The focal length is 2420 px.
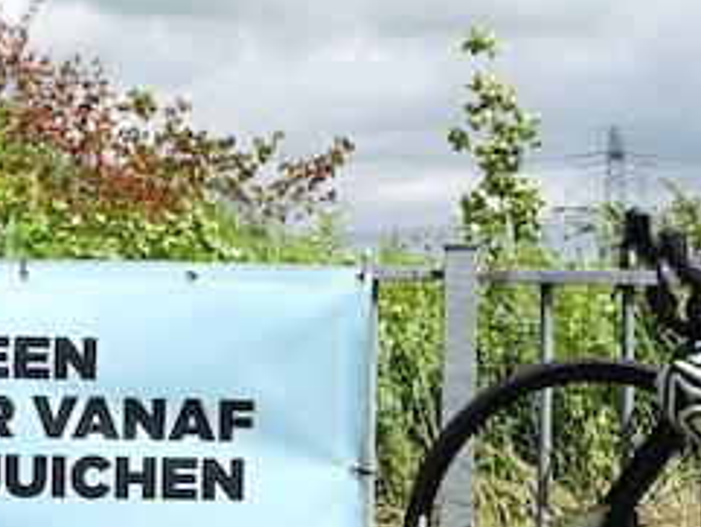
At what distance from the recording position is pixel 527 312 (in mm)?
13653

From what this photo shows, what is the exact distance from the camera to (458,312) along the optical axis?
6163mm

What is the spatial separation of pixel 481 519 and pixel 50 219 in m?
9.54

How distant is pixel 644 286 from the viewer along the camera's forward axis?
19.8 ft

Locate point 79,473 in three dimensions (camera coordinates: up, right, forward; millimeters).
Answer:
(-527, -681, 6054)

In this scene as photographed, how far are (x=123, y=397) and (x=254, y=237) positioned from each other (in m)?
10.7

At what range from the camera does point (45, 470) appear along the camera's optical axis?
6.05 metres

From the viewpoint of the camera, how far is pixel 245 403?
6.10 meters

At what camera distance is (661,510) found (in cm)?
656

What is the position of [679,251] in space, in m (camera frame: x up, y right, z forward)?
(0.03, 0.77, 5.75)

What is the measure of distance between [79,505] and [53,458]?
13 centimetres

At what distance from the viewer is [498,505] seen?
926 centimetres

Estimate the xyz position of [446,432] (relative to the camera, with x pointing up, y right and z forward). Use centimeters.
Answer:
(-41, 23, 589)

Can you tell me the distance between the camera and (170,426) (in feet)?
19.9

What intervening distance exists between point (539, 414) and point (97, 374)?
3.65 feet

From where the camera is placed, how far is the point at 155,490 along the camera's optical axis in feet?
19.9

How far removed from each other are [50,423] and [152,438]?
10.2 inches
